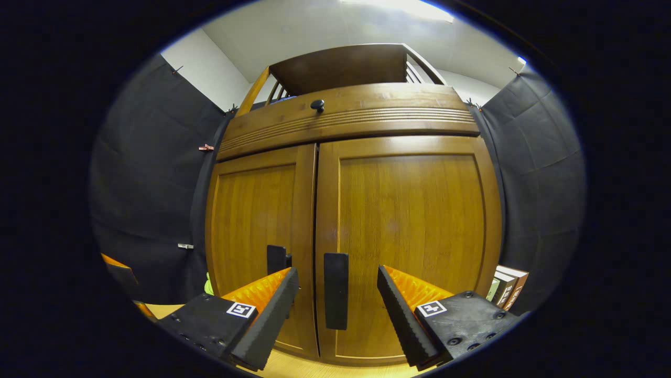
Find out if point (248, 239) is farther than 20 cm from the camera No
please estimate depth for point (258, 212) 11.3 cm
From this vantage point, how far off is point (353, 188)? 10.0 cm
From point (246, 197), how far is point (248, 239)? 3.7 cm
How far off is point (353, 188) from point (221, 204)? 11.8 cm
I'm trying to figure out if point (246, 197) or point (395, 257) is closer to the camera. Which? Point (395, 257)
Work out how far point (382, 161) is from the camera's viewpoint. 9.9 cm
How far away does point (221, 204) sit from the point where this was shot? 12.7 cm
